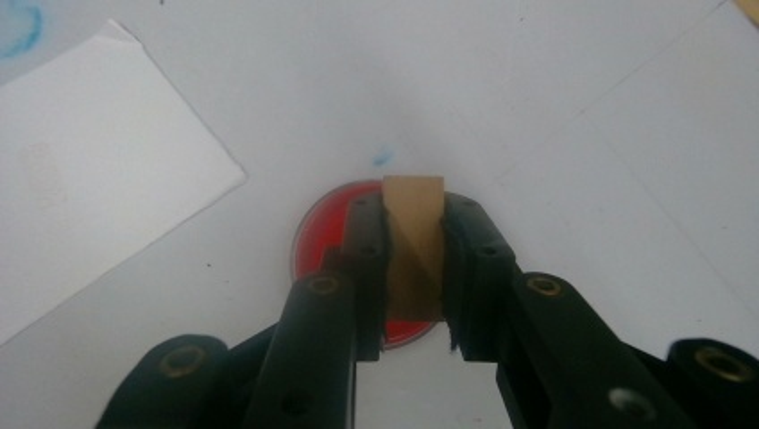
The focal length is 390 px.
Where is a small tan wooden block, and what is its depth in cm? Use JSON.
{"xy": [412, 193], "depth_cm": 9.5}
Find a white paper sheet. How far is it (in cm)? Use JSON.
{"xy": [117, 165], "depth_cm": 18.8}
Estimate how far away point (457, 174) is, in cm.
21.2
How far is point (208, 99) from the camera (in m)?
0.201
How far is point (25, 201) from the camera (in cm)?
17.9
